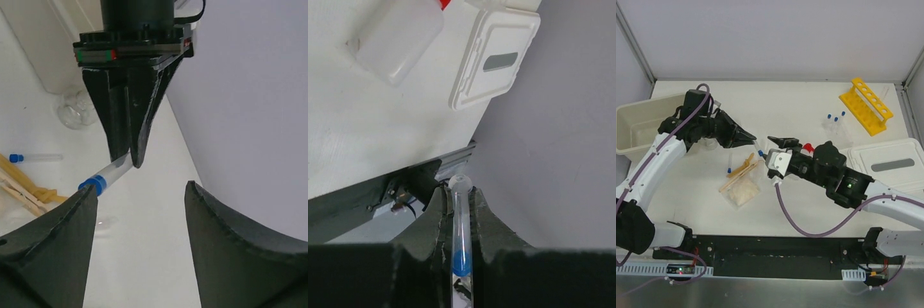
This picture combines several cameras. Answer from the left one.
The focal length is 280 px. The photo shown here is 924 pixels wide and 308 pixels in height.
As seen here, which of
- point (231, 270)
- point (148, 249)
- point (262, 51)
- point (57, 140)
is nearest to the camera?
point (231, 270)

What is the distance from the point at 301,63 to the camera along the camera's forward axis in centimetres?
57.4

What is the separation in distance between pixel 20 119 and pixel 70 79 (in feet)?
0.34

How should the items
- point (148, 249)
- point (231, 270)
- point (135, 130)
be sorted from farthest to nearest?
point (148, 249), point (135, 130), point (231, 270)

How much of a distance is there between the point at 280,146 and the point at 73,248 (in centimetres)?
60.6

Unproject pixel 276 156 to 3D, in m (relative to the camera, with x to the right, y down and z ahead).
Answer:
(0.270, 0.007, 0.624)

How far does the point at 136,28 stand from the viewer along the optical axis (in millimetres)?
198

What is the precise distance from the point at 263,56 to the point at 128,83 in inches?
20.58

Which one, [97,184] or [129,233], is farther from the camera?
[129,233]

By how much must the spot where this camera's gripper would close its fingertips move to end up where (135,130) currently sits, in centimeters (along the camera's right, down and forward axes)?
(-0.7, -3.6, 6.0)

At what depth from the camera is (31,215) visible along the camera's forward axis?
378 mm

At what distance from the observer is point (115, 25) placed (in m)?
0.20

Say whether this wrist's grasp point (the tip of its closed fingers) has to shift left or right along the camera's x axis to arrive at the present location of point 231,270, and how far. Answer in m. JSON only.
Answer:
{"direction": "right", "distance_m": 0.027}

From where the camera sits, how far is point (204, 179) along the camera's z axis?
2.448 feet

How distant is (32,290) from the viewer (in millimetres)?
61

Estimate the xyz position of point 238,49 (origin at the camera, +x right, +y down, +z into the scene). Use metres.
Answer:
(0.195, -0.242, 0.653)

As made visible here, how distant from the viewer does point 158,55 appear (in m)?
0.19

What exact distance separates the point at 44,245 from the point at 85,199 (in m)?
0.05

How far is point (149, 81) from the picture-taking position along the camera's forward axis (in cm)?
19.2

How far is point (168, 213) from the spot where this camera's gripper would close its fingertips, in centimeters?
45.5

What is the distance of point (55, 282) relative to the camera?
0.251 ft

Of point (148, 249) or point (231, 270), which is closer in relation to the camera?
point (231, 270)

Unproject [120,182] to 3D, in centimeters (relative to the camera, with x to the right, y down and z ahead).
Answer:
(-6.6, 5.5, 53.1)

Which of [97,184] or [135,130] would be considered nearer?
[97,184]

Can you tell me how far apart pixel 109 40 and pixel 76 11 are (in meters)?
0.27

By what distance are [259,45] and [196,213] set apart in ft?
2.00

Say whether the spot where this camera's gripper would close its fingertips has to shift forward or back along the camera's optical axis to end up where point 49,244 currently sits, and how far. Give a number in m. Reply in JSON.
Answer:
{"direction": "back", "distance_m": 0.075}
